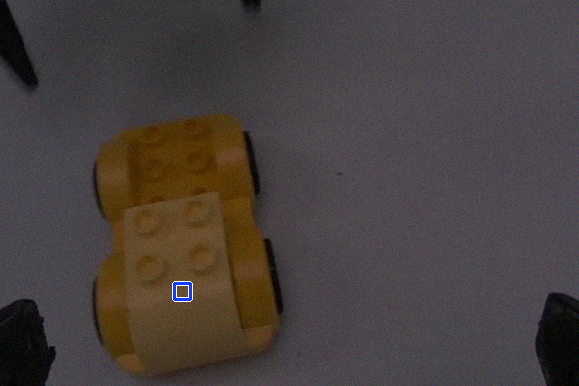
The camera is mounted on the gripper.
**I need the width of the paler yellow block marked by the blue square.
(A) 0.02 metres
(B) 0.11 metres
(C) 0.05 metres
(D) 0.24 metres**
(C) 0.05 metres

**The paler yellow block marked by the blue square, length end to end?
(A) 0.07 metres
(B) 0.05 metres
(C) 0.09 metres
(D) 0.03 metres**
(C) 0.09 metres

